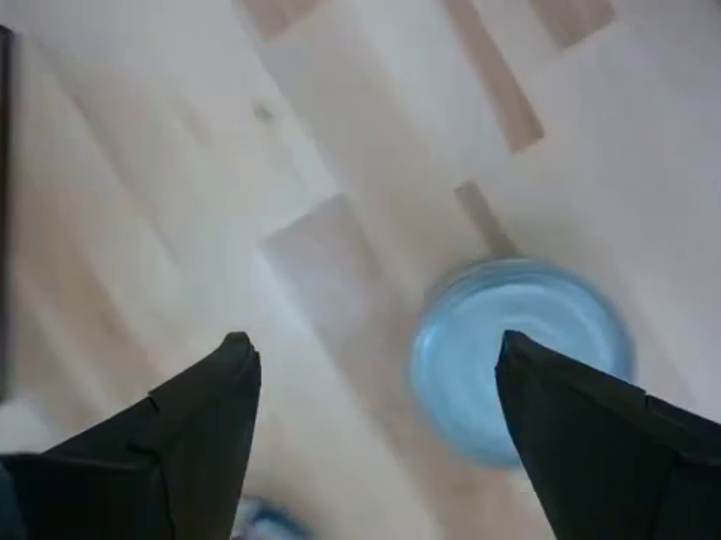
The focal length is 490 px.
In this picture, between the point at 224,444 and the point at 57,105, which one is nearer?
the point at 224,444

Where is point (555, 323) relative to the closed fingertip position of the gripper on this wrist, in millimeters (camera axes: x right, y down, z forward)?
(67, -1, 72)

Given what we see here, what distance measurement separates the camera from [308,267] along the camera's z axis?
0.736 feet

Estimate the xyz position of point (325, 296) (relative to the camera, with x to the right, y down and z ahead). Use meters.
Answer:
(-0.017, 0.012, 0.225)

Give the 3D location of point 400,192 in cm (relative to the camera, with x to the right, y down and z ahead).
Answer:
(1.7, -3.4, 21.4)

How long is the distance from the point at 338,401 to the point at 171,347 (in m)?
0.09

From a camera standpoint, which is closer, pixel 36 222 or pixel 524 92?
pixel 524 92

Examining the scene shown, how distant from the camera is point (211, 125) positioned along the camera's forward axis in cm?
22.0

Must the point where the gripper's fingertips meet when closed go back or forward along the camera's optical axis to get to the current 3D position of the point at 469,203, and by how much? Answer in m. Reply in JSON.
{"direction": "forward", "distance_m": 0.101}

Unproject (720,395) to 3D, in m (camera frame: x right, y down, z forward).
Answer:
(0.149, 0.052, 0.209)

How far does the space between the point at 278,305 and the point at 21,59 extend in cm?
17.4

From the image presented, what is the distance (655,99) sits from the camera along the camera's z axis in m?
0.20

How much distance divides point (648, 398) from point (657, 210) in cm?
15.5

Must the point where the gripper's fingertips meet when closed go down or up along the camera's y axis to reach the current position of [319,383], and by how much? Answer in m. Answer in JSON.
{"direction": "down", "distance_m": 0.034}

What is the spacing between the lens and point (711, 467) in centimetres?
5.5

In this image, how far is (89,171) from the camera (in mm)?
231

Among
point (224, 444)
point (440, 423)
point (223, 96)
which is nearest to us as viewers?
point (224, 444)

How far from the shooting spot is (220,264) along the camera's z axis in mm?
230

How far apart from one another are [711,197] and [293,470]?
21.9cm

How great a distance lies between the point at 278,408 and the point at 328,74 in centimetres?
15.8

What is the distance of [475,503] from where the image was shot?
230 millimetres

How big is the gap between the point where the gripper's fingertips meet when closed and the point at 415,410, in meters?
0.13

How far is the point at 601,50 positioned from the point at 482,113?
1.96 inches

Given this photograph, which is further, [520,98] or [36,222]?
[36,222]

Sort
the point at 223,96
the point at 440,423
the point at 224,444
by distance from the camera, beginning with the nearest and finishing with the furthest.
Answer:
1. the point at 224,444
2. the point at 440,423
3. the point at 223,96

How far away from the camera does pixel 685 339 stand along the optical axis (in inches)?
8.19

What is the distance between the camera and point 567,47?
0.649 ft
